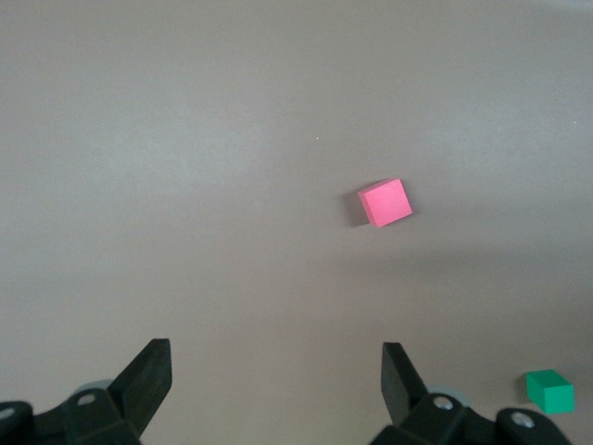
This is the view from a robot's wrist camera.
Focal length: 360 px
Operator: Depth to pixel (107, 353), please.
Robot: 66.2 centimetres
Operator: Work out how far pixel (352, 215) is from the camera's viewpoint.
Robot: 62.3 centimetres
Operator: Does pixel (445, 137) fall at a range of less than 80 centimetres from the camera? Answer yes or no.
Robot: yes
